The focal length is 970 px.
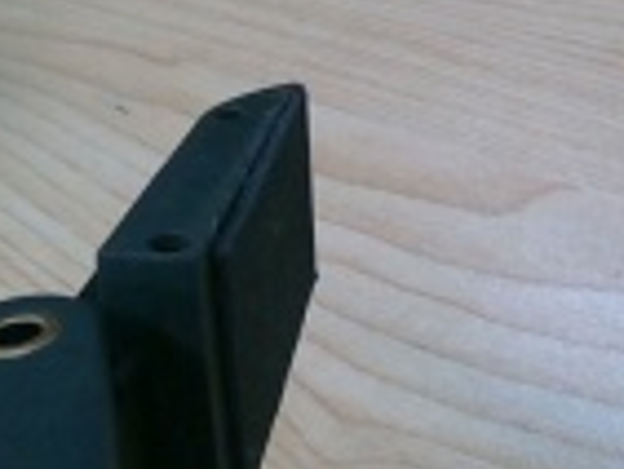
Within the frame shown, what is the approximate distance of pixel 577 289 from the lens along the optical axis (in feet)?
0.61

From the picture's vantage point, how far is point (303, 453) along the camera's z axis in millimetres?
192

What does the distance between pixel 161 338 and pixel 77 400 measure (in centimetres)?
1.1

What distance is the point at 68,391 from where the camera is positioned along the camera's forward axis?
6.7 centimetres

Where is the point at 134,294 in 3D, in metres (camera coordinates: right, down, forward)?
(-0.013, 0.004, 0.075)

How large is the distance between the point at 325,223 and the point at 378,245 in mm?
17

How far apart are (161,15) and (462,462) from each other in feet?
0.63

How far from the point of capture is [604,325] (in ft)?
0.59

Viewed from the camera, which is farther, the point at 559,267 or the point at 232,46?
the point at 232,46

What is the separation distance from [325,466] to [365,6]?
138 millimetres

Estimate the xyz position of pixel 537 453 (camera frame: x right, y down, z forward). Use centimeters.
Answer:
(4.0, 3.9, 17.1)

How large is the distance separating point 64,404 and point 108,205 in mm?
202

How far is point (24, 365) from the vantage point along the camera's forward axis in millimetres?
70

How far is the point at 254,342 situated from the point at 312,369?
120mm

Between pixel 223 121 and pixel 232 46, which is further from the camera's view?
pixel 232 46

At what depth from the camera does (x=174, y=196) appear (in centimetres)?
8.3

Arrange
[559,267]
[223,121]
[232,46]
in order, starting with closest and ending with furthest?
[223,121]
[559,267]
[232,46]

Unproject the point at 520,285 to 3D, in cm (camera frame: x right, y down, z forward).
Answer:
(4.2, 1.0, 19.4)

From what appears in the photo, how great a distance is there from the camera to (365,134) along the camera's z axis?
240 millimetres

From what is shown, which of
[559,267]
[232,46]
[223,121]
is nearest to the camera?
[223,121]

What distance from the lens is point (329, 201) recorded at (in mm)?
231

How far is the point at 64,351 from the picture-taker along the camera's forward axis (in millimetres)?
71
